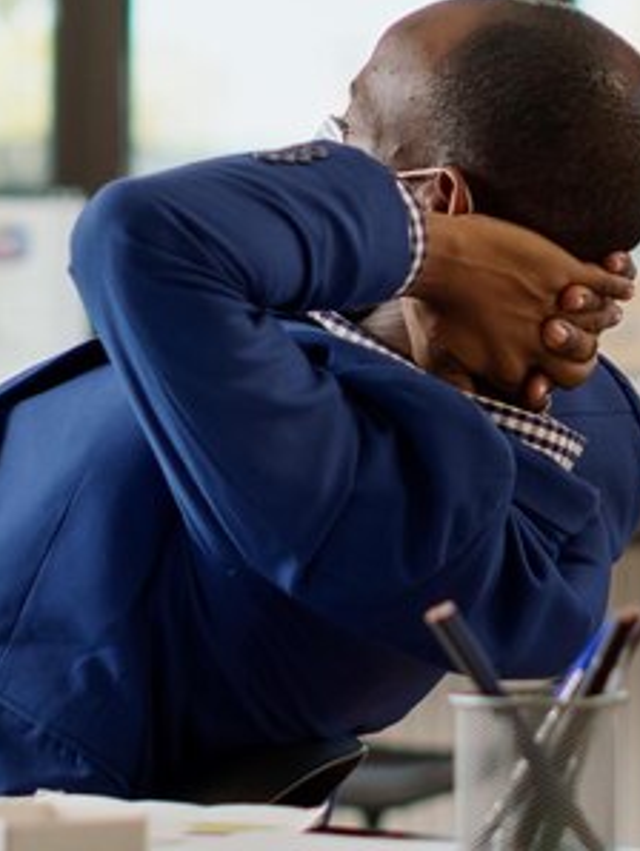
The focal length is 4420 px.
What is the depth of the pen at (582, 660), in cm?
310.3
